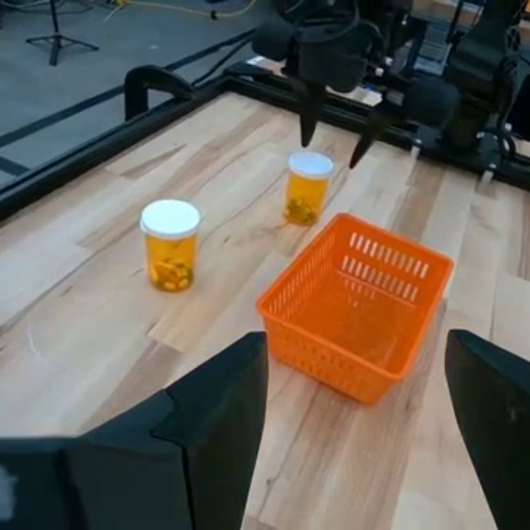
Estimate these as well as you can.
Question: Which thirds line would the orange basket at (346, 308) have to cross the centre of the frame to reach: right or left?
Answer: Left

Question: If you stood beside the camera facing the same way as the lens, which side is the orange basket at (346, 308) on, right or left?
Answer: Right

